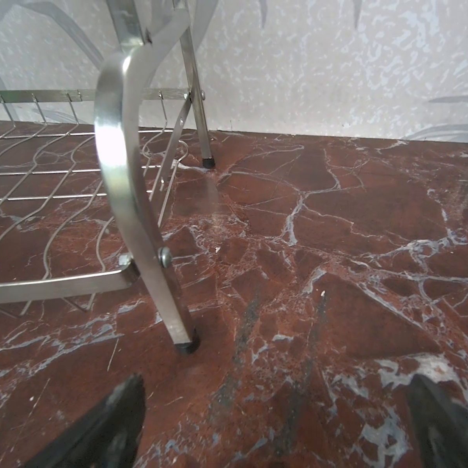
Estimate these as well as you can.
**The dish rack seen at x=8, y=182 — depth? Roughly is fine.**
32 centimetres.

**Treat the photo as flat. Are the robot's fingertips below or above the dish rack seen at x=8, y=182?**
Below.

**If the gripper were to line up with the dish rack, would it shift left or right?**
Left.

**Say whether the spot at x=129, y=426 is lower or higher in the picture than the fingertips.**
Lower.

